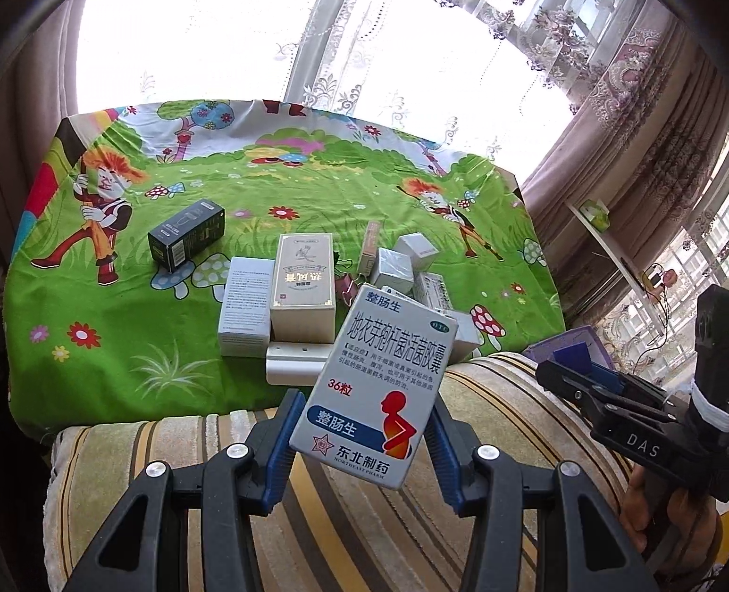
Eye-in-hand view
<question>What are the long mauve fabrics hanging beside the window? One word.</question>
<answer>Curtains</answer>
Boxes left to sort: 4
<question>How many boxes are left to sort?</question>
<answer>There are 4 boxes left to sort.</answer>
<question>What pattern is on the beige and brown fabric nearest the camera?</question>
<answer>It has stripes in beige, brown and yellow tones.</answer>
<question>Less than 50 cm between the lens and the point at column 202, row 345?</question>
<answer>yep</answer>
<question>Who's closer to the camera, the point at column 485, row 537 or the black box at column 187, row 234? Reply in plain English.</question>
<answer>Out of the point at column 485, row 537 and the black box at column 187, row 234, closest to the camera is the point at column 485, row 537.</answer>
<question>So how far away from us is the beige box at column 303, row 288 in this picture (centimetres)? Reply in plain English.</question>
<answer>The camera sees the beige box at column 303, row 288 at a depth of 22.8 cm.</answer>
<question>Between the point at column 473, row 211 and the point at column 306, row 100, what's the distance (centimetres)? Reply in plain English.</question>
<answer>The Euclidean distance from the point at column 473, row 211 to the point at column 306, row 100 measures 49.4 cm.</answer>
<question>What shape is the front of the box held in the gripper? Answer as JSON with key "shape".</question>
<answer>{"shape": "rectangle"}</answer>
